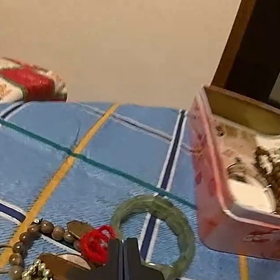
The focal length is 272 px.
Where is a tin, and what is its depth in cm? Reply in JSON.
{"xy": [208, 172], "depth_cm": 20.4}
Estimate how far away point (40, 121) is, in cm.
23.6
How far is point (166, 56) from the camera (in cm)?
113.0
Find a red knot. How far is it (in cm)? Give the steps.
Pixel: (96, 240)
Endpoints: (87, 262), (102, 225)
Span in pixels = sqrt((102 - 87)**2 + (262 - 225)**2) = 40 px
True span ~ 2.3 cm
Distance = focal length * true span / span in pixels = 272 * 2.3 / 40 = 15.6 cm
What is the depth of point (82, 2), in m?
1.02
